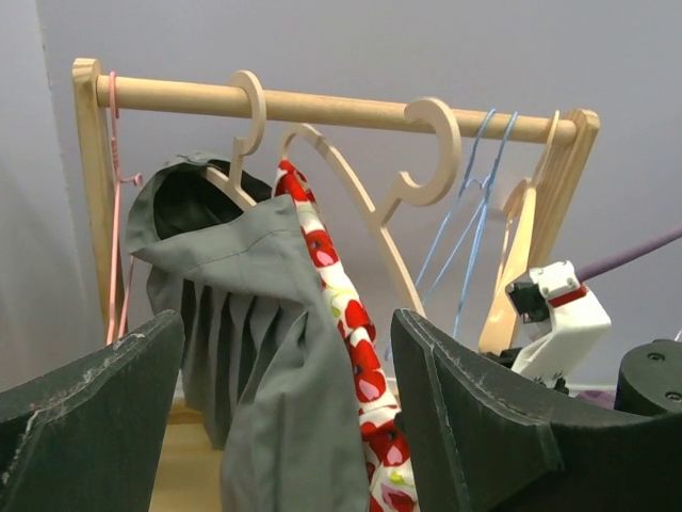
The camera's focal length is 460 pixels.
Input: the camera and the point at <164, 207> more than 90 cm apart? (yes/no)
Output: no
Input: the camera and the point at <524, 251> more than 20 cm apart? (yes/no)
Output: yes
Input: the camera and the point at <295, 48> more than 100 cm apart? (yes/no)
Output: no
Input: the camera and the point at <385, 431> more than 100 cm apart? (yes/no)
Output: no
Input: the camera and the point at <168, 266> more than 70 cm apart? (yes/no)
Output: no
Input: the camera and the point at <42, 210> more than 30 cm apart? (yes/no)
Output: yes
Input: Find out if the point at <448, 460> is farther than 20 cm from the camera
(yes/no)
Output: no
Input: how far away is the point at <42, 210> from the point at <168, 266>
Roughly is fine.
Output: 31 cm
